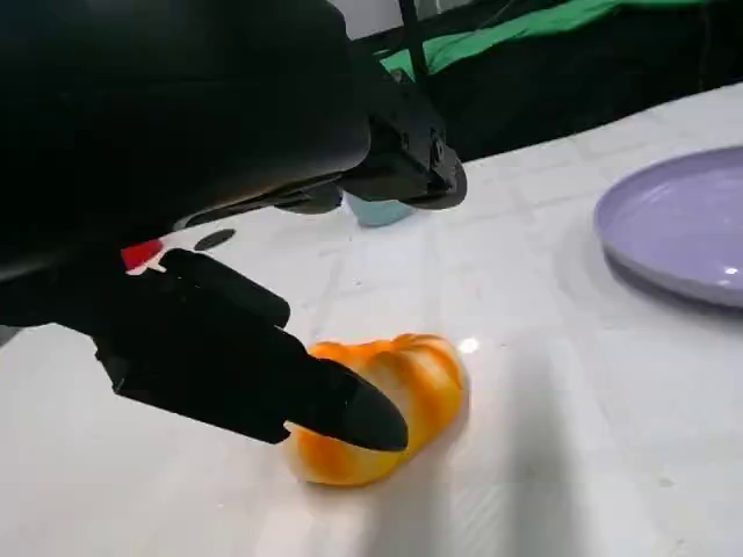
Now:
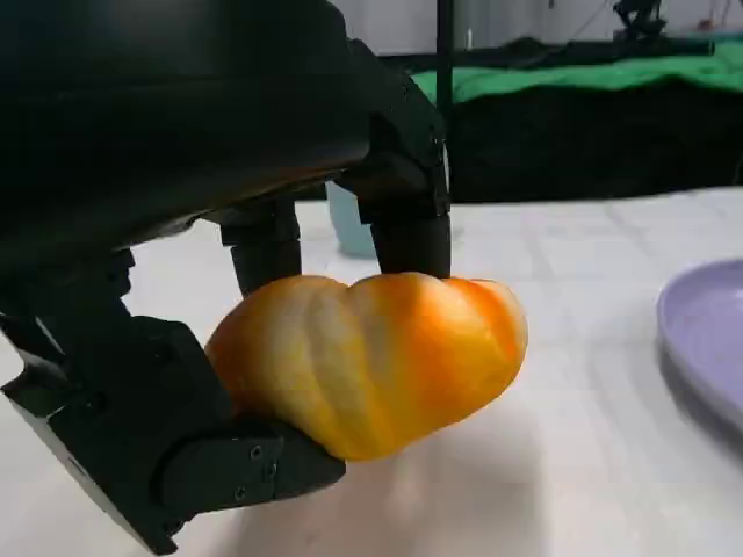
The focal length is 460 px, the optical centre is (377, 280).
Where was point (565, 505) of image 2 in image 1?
[540, 349]
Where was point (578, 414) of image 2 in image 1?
[548, 297]
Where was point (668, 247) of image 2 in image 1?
[621, 164]
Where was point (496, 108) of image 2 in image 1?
[468, 71]
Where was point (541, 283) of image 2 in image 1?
[520, 215]
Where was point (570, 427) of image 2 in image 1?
[543, 306]
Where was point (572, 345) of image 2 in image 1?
[544, 254]
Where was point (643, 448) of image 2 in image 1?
[592, 307]
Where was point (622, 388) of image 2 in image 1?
[579, 274]
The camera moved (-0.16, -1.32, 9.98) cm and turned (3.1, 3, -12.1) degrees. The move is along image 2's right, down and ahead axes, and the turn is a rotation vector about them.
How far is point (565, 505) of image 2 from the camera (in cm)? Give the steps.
Match in image 1: (540, 349)
Lens distortion: small
With the camera's turn undone = (540, 349) rotated by (-3.1, -3, 12.1) degrees = (495, 403)
Disparity in y = 403 - 505 = -102 px
Pixels from centre = 403 - 280 = 123 px
Depth = (focal length * move down - pixels from centre * move ahead) / disparity = (460 * (-1.32) - 123 * 9.98) / (-102) = (-607.2 - 1227.54) / (-102) = -1834.74 / (-102) = 18.0 cm
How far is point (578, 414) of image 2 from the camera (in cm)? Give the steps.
Match in image 1: (548, 297)
Lens distortion: small
With the camera's turn undone = (548, 297) rotated by (-3.1, -3, 12.1) degrees = (512, 354)
Disparity in x = 512 - 578 = -66 px
Pixels from centre = 512 - 377 = 135 px
Depth = (focal length * move right - pixels from centre * move ahead) / disparity = (460 * (-0.16) - 135 * 9.98) / (-66) = (-73.6 - 1347.3) / (-66) = -1420.9 / (-66) = 21.5 cm
